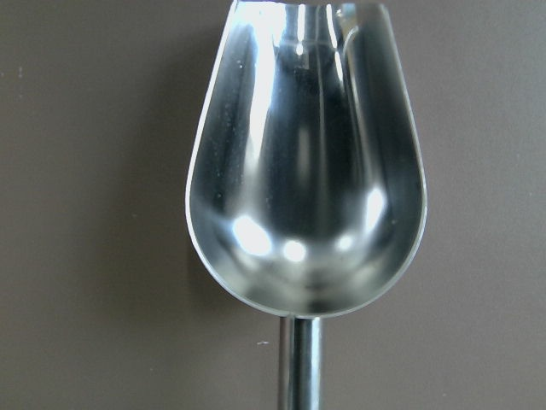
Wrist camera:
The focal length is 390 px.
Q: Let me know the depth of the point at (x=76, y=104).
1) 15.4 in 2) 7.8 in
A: 2
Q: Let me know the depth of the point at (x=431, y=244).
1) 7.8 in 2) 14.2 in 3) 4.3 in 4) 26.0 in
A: 1
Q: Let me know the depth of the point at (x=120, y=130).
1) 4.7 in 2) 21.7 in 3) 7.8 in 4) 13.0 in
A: 3
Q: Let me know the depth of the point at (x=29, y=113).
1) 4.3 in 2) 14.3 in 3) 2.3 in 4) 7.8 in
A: 4
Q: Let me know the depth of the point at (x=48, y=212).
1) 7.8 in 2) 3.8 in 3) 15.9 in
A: 1
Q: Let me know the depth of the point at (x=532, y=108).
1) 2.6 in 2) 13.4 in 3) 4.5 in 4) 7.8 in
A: 4
